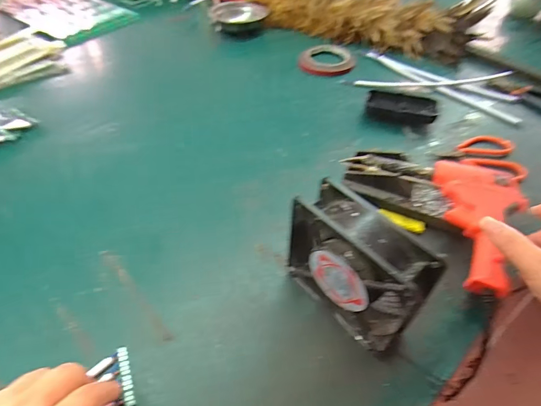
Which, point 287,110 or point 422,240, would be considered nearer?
point 422,240

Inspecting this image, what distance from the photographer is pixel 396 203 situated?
1.389 feet

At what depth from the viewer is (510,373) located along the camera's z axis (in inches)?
40.48

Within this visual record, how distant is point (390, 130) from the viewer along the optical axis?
55.7 cm

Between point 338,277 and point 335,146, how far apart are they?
26.7 centimetres

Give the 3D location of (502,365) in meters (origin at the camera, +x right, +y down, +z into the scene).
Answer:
(0.678, 0.477, 1.049)

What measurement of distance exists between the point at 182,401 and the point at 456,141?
499 millimetres

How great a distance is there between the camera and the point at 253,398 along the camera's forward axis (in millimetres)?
296

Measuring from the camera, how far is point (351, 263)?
0.281 meters

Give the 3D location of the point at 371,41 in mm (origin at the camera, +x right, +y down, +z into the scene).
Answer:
(215, -342, 755)

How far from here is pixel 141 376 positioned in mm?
306

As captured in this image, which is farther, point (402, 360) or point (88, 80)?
point (88, 80)

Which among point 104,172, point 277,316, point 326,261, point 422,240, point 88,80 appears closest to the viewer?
point 326,261

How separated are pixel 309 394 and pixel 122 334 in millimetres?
180

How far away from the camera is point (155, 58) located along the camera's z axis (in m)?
0.732

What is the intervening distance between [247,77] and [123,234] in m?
0.408

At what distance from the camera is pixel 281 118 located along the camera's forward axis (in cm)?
56.7

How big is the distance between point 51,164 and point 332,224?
425 millimetres

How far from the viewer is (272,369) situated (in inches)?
12.27

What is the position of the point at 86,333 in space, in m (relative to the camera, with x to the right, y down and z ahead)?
(-0.174, 0.124, 0.331)

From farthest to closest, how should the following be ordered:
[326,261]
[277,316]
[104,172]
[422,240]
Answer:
[104,172]
[422,240]
[277,316]
[326,261]

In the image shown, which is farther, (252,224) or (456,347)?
(252,224)

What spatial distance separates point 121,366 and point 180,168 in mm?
257
